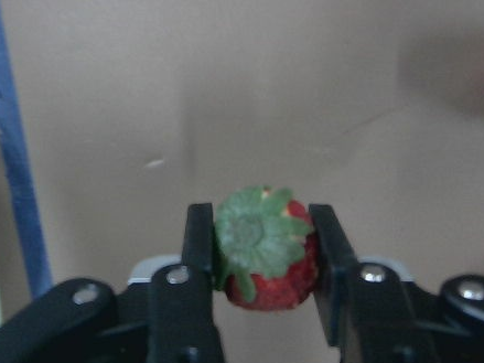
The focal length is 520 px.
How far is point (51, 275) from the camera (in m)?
0.201
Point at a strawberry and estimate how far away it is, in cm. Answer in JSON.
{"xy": [266, 246], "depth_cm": 13.5}
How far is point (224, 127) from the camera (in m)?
0.183
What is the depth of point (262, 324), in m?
0.207
